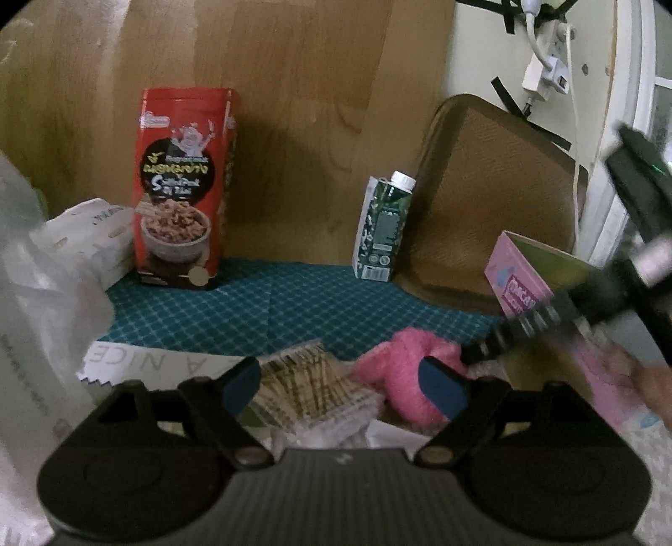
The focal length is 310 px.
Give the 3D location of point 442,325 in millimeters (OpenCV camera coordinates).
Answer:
(98, 36, 300)

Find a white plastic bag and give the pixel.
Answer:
[37,295]

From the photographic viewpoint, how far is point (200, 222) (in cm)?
24.7

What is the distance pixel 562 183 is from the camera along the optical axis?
0.404m

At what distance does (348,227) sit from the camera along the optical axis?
398mm

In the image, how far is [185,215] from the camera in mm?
240

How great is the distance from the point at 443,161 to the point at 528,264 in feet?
0.564

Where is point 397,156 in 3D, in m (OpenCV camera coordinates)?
(0.067, -0.167, 0.365)

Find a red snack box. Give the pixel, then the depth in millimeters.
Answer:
(181, 190), 228 millimeters

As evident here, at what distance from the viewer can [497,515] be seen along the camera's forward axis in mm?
39

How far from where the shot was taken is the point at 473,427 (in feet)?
0.219

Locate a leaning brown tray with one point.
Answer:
[496,200]

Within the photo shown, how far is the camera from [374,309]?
30.7 cm

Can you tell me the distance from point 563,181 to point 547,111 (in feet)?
0.401

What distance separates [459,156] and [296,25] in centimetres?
26.3

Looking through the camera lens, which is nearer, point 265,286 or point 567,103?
point 265,286

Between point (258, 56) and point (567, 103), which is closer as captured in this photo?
point (258, 56)

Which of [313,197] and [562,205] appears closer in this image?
[313,197]

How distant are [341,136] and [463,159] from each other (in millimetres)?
165

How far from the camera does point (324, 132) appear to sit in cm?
33.1

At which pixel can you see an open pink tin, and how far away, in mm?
(520, 276), 314 mm

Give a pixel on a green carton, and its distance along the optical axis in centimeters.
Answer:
(383, 227), 34.3 centimeters
